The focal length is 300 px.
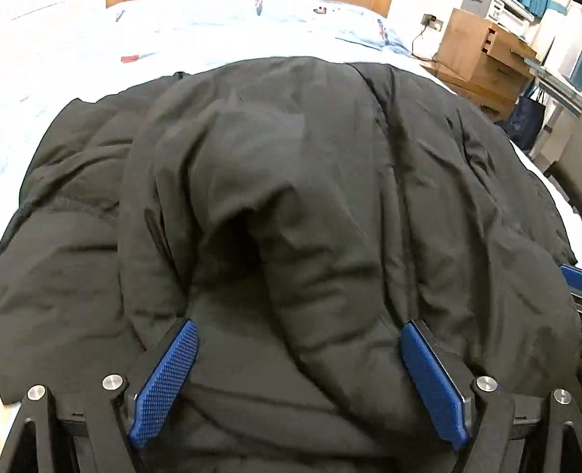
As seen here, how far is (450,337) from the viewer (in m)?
0.090

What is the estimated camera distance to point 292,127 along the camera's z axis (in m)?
0.100

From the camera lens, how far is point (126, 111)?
175 mm

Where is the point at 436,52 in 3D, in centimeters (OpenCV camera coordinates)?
(87.0, -110.7, 135.7)

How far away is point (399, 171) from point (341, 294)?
0.059 metres

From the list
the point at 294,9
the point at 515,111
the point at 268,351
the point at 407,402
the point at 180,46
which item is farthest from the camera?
the point at 515,111

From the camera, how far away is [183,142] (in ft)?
0.326

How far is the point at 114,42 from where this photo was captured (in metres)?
0.589

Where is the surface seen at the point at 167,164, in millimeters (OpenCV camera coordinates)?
(-46, -26, 100)

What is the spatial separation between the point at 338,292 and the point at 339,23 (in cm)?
123.3

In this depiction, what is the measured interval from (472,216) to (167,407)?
12.8 centimetres

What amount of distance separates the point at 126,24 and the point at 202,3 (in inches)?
11.09

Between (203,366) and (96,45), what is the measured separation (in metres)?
0.925

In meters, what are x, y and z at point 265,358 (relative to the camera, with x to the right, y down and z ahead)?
(-0.009, 0.042, 0.096)

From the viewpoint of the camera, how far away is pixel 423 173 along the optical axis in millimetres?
111

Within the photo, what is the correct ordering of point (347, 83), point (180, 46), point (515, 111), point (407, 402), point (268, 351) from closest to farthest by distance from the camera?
point (407, 402)
point (268, 351)
point (347, 83)
point (180, 46)
point (515, 111)

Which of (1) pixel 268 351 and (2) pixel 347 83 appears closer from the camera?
(1) pixel 268 351

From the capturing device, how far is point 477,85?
46.07 inches

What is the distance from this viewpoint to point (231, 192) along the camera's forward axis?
0.291 feet

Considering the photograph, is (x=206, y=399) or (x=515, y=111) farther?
(x=515, y=111)

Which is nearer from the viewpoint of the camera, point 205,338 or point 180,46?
point 205,338

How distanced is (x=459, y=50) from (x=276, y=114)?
5.643 ft

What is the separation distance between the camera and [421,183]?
0.360 feet
